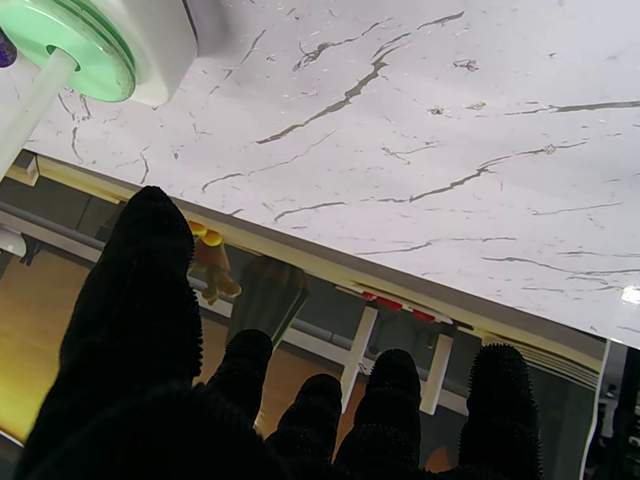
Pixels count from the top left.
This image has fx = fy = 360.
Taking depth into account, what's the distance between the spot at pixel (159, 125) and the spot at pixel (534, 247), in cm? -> approx. 29.5cm
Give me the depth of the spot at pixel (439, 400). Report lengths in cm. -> approx. 59.3cm
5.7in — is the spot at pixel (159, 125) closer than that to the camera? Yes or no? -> no
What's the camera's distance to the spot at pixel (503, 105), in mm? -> approx. 161mm
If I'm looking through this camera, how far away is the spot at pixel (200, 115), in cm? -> approx. 25.5cm
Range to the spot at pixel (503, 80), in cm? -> approx. 15.0cm
